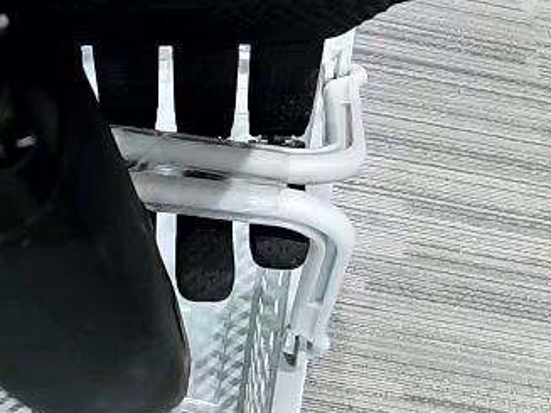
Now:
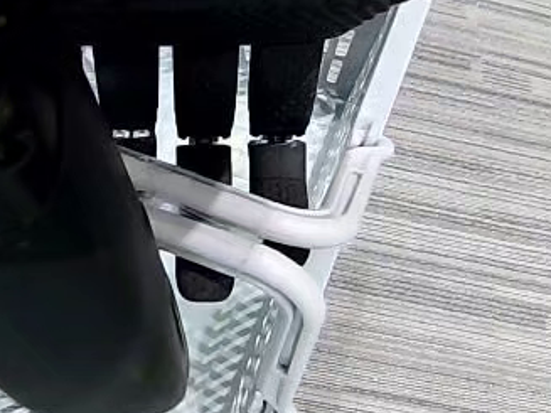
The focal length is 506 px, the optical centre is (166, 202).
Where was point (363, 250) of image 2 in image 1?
[418, 255]
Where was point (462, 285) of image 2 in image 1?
[522, 289]
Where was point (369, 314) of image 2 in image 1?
[426, 321]
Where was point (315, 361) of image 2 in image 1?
[372, 369]
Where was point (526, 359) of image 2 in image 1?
out of view
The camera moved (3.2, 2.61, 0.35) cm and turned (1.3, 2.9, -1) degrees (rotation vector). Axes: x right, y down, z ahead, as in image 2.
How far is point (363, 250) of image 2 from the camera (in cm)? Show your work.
Match in image 1: (418, 255)
Lens distortion: small
With the camera's turn undone = (418, 255) rotated by (-1.3, -2.9, 1) degrees = (386, 269)
Shift in x = 386 - 363 = 23 px
Pixels from centre = 386 - 166 = 220 px
Depth = (focal length · move right - pixels from centre · move ahead) / shift = (506 · 3.2 - 220 · 0.35) / 23 = (1619.2 - 77) / 23 = 1542.2 / 23 = 67.1 cm
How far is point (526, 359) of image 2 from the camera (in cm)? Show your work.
Match in image 1: out of view, so can't triangulate
Depth ≈ 65.7 cm
